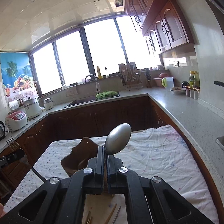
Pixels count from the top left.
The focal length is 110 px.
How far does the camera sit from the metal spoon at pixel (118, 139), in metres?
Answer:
0.103 metres
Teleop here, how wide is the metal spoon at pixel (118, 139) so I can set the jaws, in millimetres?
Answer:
21 millimetres
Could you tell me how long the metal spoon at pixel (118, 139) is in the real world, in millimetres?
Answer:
38 millimetres
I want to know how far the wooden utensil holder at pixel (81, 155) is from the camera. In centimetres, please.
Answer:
31.8 centimetres
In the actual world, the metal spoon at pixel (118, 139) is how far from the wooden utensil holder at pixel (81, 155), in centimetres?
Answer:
24.6 centimetres
